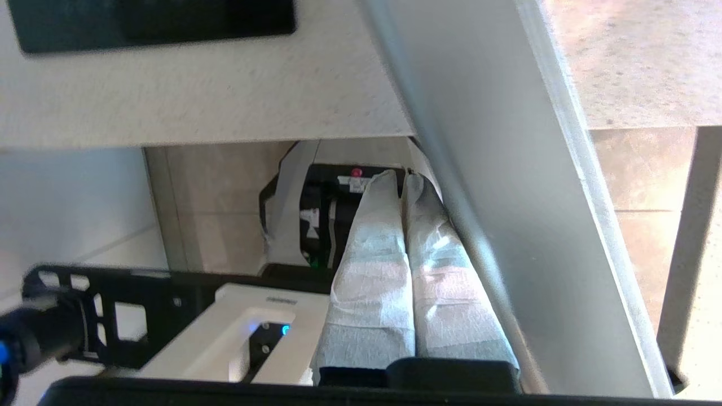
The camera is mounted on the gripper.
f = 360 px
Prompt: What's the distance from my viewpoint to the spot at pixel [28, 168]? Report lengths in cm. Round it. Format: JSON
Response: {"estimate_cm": 84}

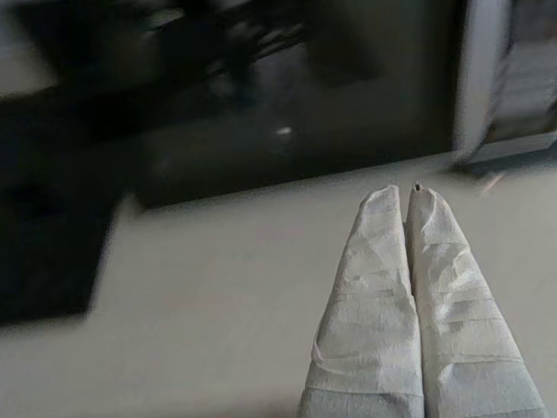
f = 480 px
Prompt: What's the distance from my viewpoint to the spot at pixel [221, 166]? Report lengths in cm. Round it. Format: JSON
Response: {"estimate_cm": 52}

